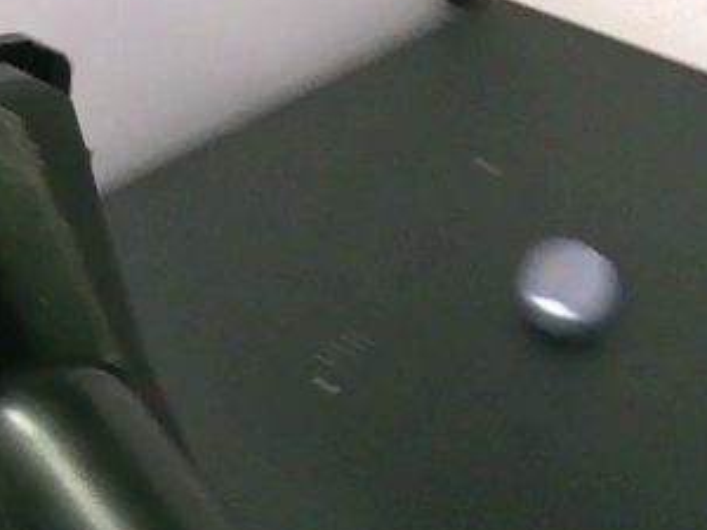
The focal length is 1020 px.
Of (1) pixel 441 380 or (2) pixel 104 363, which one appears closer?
(2) pixel 104 363

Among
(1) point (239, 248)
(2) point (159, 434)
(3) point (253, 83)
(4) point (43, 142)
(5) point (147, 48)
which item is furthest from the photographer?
(3) point (253, 83)

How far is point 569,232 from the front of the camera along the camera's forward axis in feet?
2.149

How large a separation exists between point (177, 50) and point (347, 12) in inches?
6.89

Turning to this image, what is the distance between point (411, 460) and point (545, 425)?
7.2cm

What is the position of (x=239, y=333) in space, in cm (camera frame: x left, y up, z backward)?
(7.0, -4.1, -61.8)

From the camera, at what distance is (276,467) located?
21.04 inches

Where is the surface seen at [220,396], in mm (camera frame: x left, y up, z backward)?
(76, -75, -580)

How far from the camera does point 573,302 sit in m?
0.571

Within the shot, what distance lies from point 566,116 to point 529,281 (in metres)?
0.217

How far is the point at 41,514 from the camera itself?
0.443 feet

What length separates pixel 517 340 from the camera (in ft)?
1.922

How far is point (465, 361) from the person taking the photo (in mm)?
577

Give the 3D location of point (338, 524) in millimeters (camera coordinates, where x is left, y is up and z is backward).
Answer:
(8, -126, -504)

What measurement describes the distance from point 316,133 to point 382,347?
246mm

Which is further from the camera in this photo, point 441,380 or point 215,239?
point 215,239

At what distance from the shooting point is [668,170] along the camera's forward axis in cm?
69.3

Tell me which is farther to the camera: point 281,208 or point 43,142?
point 281,208

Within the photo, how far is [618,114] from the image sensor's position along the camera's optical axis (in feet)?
2.465

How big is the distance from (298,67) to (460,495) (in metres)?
0.496

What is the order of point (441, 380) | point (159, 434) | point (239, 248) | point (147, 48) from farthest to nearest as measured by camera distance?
point (147, 48) > point (239, 248) > point (441, 380) > point (159, 434)

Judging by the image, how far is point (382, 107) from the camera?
801 mm
